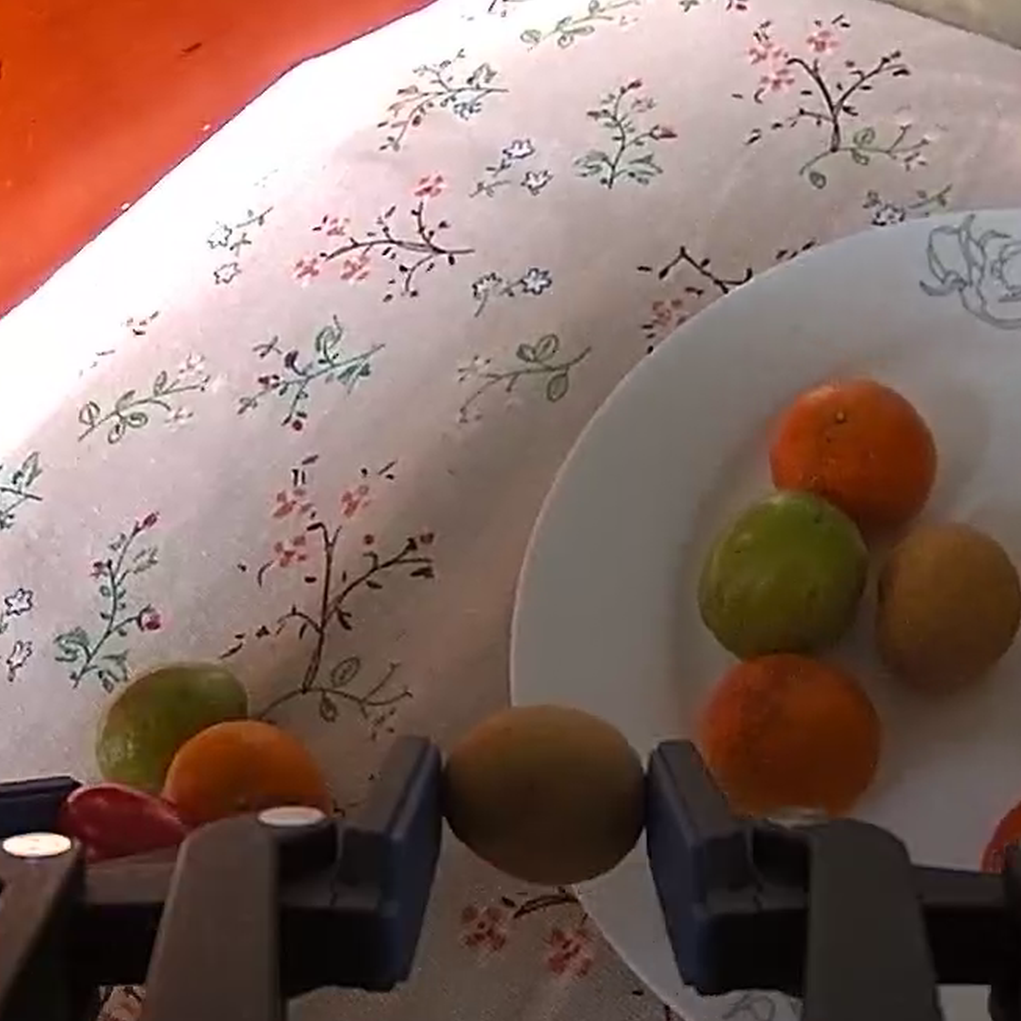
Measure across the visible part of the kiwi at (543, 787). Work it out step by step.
True size ≈ 2.1 cm
Edge pixels: (543, 705), (543, 887)
Size in the image = 887 - 705 = 182 px
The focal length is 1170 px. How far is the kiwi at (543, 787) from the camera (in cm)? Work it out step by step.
Depth = focal length × true size / size in the image = 1170 × 2.1 / 182 = 13.5 cm
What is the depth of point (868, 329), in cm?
25.5
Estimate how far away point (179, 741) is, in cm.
23.2
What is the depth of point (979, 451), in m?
0.23
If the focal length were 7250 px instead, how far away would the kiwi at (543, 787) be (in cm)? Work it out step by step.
Depth = focal length × true size / size in the image = 7250 × 2.1 / 182 = 83.7 cm
